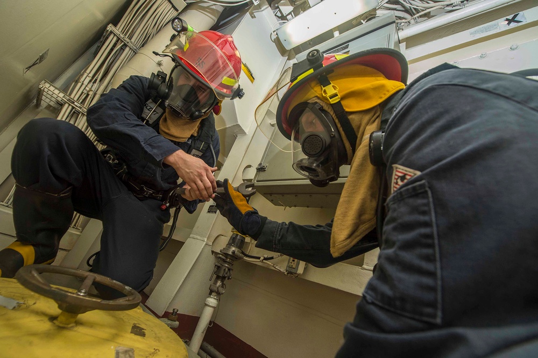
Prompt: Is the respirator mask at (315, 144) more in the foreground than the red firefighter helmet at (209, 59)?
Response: Yes

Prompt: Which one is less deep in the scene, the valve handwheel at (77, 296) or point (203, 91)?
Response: The valve handwheel at (77, 296)

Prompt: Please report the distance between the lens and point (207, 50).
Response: 95.2 cm

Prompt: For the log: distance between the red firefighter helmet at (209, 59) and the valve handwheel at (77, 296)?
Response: 81.0 cm

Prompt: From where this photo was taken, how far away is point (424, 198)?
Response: 33.4 cm

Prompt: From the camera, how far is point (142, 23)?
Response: 129.3 cm

